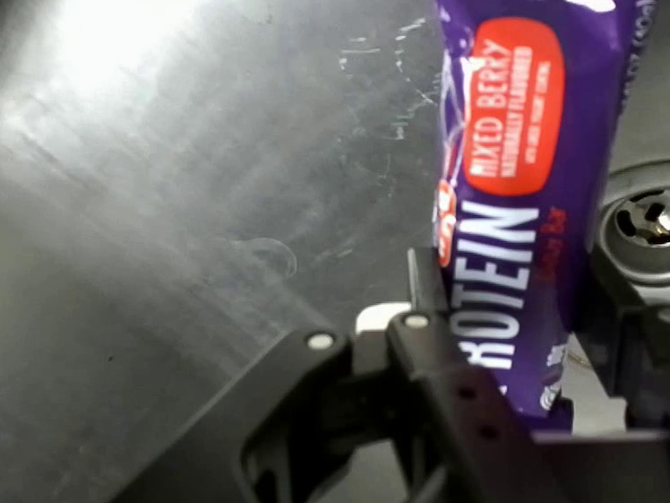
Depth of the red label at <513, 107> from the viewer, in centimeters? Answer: ~12.5 centimeters
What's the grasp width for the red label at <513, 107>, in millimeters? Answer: ~18 millimeters
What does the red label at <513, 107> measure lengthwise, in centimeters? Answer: ~3.5 centimeters
